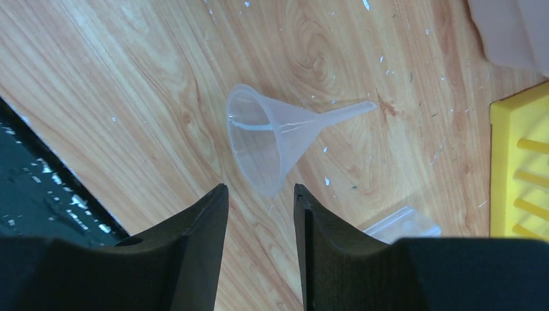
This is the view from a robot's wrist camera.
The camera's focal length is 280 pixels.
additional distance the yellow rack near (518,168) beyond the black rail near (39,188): 8.7 cm
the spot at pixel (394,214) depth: 24.3 cm
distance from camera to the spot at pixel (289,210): 21.3 cm
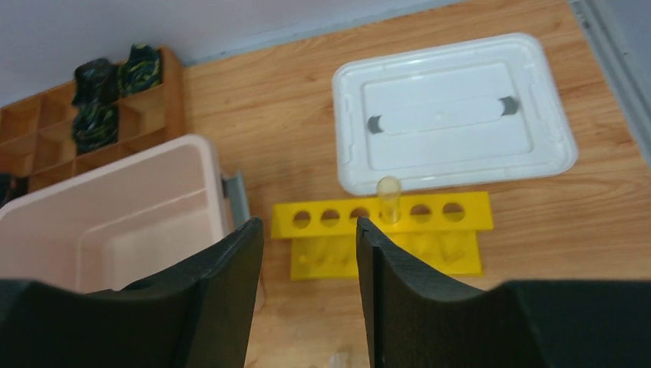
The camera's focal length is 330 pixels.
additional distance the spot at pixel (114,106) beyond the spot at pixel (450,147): 9.4 cm
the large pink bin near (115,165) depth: 37.7 cm
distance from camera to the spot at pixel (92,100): 54.5 cm
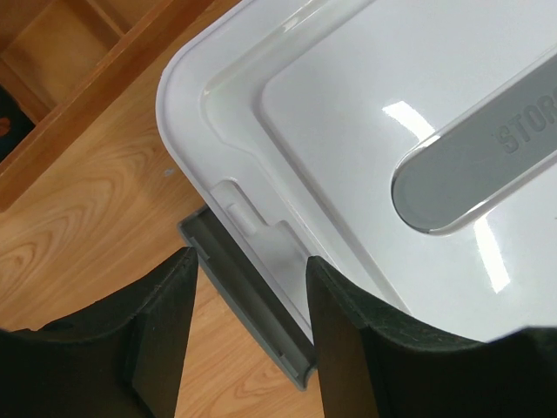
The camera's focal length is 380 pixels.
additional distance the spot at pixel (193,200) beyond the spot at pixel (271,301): 12.6 cm
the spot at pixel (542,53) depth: 15.1 cm
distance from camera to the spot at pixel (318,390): 32.2 cm
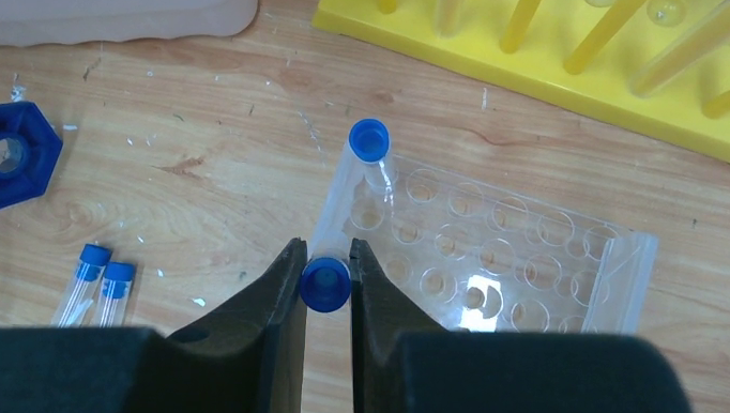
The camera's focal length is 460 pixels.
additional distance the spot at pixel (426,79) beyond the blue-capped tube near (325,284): 12.6 cm
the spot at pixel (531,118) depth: 23.2 cm
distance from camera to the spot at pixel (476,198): 22.8 cm
